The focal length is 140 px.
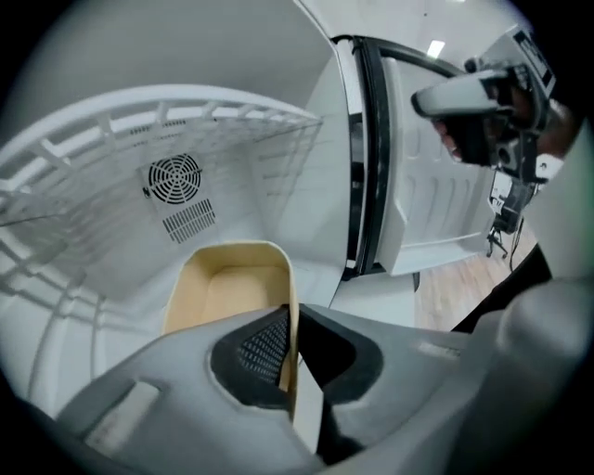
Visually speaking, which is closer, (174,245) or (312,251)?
(174,245)

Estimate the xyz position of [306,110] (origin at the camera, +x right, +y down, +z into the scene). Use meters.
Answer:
(0.017, -0.208, 0.186)

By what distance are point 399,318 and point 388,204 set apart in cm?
25.1

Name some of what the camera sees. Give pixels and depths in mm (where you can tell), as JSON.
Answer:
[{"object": "container", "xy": [232, 287], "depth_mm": 146}, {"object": "wire shelf", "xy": [140, 159]}]

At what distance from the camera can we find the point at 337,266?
0.327 metres

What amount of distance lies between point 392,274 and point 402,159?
0.216m

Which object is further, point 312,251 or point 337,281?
point 312,251

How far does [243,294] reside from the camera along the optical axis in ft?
0.466

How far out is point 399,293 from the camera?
285 millimetres

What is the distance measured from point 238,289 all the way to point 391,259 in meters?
0.272

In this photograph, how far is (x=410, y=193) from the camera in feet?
0.695

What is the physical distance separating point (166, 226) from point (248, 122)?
19.3 cm

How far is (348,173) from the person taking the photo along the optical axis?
217mm

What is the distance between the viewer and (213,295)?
144 mm

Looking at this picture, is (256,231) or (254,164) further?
(256,231)

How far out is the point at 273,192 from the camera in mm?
312

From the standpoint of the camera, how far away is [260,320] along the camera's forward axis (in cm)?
7.8

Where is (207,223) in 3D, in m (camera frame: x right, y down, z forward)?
(-0.166, -0.024, 0.236)
